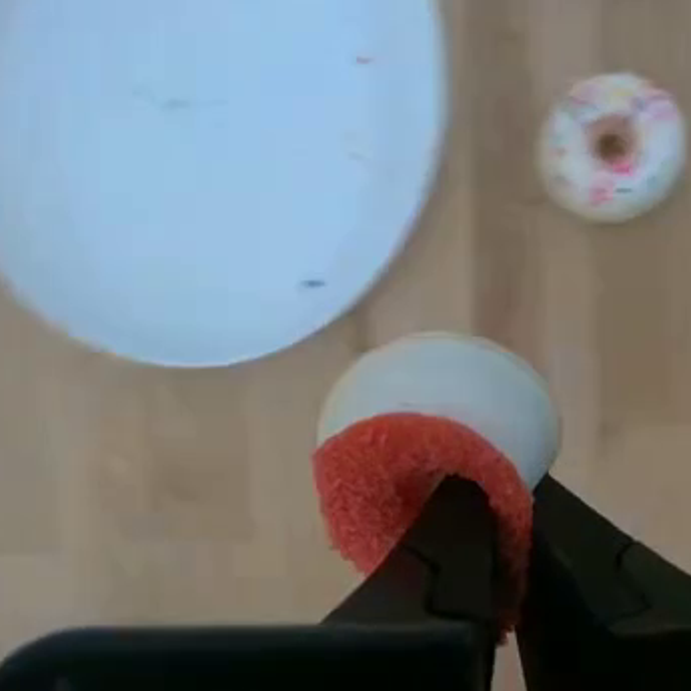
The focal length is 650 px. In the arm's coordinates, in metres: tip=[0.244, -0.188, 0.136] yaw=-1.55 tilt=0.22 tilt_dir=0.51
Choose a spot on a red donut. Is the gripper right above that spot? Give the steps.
Red donut: at (403, 481)
Where the gripper would land: (492, 358)
Gap right in the picture ≈ -0.012 m
Gap up in the picture ≈ 0.004 m
Picture right, in the arm's axes = (cos(yaw), sin(yaw)) = (cos(-1.55), sin(-1.55)) = (0.021, -1.000)
Picture up, in the arm's axes = (-sin(yaw), cos(yaw)) = (1.000, 0.021)
Move = gap right × picture right + gap up × picture up = -0.012 × (0.021, -1.000) + 0.004 × (1.000, 0.021) = (0.004, 0.012) m
New position = tip + move = (0.244, -0.188) + (0.004, 0.012) = (0.248, -0.176) m
Length of the move = √(0.004² + 0.012²) = 0.013 m
Lined up (within 0.02 m)? 0.013 < 0.02, so yes
